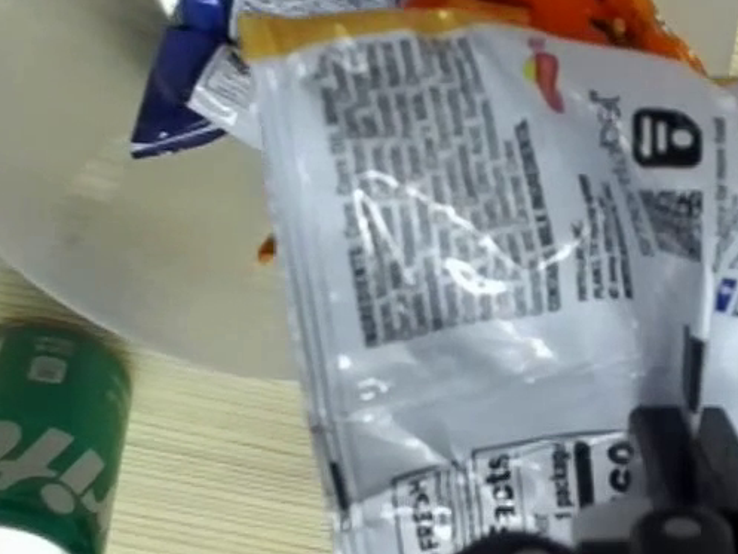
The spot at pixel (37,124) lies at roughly 322 millimetres from the camera.
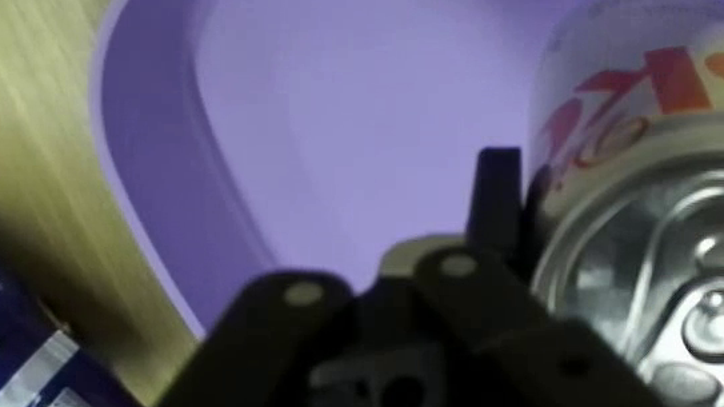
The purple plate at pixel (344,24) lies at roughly 274 millimetres from the camera.
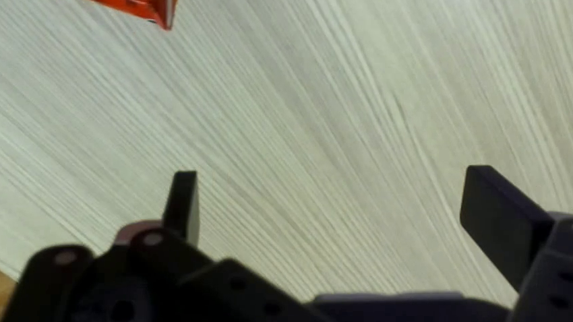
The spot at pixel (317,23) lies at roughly 343 millimetres from the camera.
